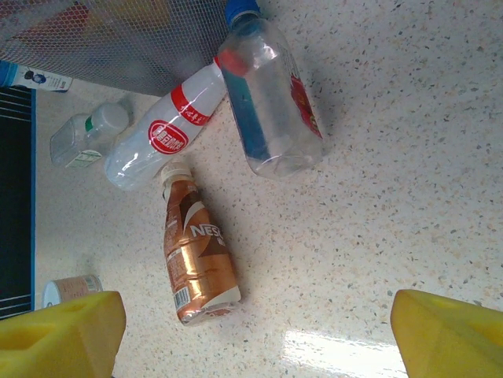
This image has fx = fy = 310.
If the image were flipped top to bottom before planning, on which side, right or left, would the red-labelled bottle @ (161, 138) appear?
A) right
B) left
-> B
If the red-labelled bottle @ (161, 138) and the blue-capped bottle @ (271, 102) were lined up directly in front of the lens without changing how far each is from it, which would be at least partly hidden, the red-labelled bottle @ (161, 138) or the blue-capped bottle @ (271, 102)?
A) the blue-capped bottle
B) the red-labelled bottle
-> B
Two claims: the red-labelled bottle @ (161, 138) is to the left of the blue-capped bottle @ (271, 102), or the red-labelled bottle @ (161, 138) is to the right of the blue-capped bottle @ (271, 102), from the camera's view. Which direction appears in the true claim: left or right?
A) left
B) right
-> A
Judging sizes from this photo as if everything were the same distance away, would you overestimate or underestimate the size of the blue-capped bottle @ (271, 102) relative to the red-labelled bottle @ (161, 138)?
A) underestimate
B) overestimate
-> B
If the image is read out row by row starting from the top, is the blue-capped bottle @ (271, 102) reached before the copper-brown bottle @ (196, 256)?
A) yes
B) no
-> A
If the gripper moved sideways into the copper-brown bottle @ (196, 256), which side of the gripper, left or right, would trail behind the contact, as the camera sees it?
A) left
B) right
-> B
